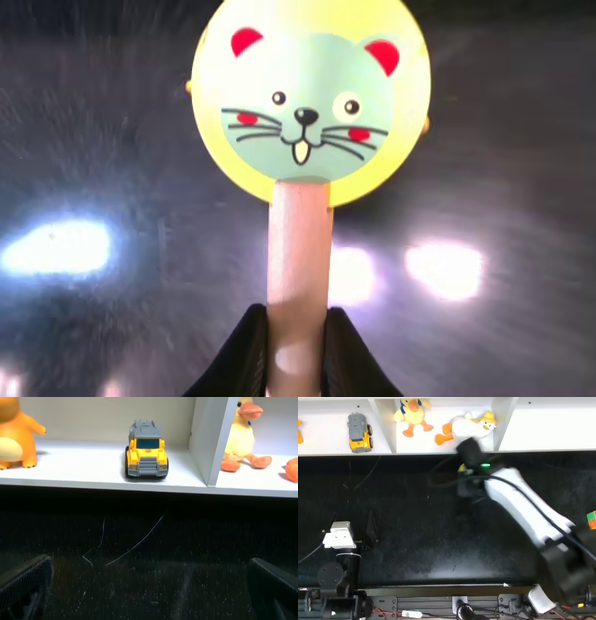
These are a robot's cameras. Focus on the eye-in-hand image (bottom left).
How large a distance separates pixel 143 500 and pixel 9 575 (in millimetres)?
365

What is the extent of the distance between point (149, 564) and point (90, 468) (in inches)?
7.09

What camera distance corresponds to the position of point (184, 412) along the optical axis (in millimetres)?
421

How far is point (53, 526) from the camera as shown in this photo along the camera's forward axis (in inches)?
13.59

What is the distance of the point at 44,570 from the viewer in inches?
3.51

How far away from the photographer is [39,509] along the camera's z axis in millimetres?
382

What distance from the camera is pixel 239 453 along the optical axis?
13.70 inches

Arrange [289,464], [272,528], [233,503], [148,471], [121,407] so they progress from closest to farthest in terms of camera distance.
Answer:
[148,471] → [289,464] → [272,528] → [121,407] → [233,503]

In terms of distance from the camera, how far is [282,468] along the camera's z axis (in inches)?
14.42

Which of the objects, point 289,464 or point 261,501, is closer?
point 289,464

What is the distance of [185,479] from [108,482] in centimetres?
11.8

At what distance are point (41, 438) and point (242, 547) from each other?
47.1 cm

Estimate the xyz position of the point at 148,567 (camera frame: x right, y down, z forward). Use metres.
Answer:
(-0.001, 0.083, 0.285)

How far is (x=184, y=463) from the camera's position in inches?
14.38

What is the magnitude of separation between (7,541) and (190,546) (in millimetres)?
292

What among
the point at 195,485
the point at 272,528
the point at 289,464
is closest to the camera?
the point at 195,485

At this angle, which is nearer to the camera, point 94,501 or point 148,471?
point 148,471

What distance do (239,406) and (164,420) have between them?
15.0 centimetres

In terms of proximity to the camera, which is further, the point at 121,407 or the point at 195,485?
the point at 121,407

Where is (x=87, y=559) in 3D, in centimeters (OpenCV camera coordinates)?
(-8.9, 7.5, 28.8)

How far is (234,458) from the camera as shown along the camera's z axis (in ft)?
1.138

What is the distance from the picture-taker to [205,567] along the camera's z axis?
0.291 m

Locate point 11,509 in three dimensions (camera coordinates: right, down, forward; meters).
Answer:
(-0.269, 0.003, 0.376)
